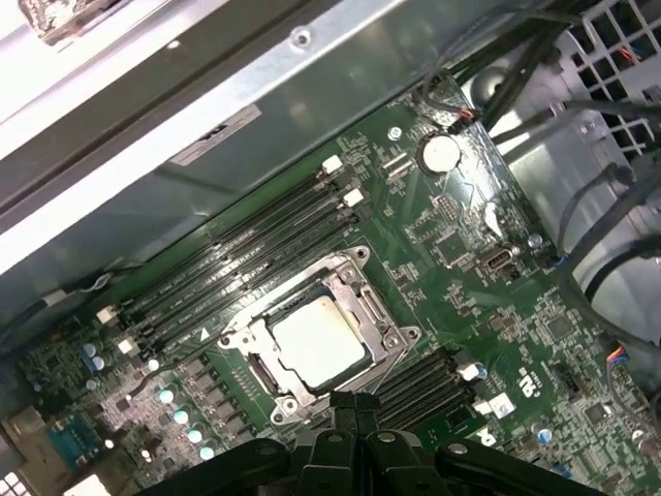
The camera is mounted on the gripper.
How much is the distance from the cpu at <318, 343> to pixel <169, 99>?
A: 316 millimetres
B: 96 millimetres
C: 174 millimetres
C
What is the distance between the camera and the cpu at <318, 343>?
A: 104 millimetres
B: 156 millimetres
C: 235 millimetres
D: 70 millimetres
C
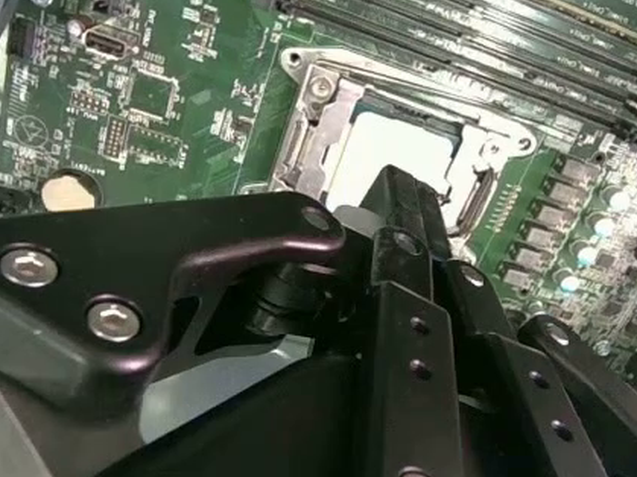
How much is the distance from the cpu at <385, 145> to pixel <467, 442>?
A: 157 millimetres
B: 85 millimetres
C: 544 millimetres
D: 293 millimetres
A
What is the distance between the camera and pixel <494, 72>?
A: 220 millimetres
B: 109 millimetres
A
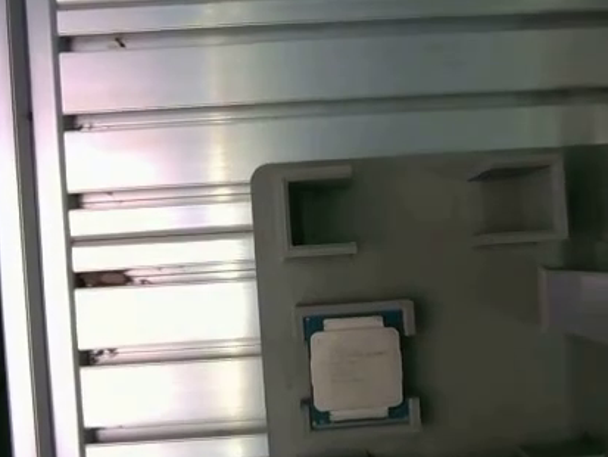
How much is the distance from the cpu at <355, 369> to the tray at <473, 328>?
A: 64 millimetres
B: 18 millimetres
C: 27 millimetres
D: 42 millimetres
A
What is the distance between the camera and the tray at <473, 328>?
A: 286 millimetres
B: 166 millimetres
A
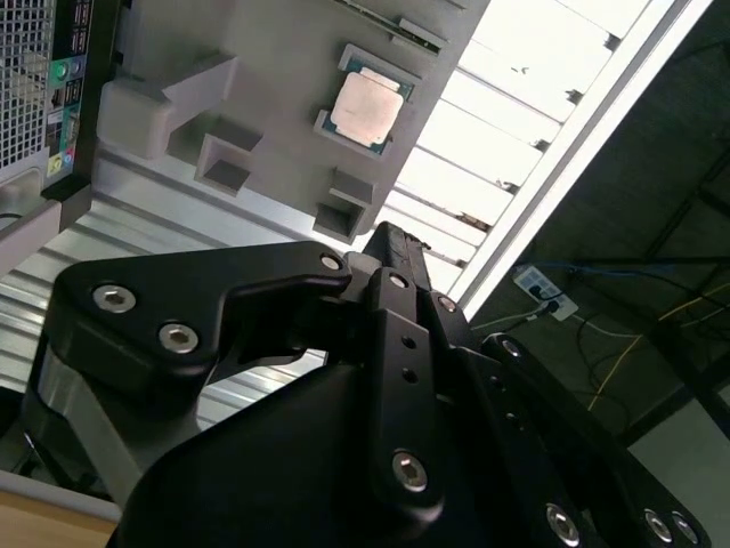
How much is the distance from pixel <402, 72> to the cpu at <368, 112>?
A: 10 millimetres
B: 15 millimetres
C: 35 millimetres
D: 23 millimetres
C
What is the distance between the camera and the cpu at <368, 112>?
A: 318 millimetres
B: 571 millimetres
A
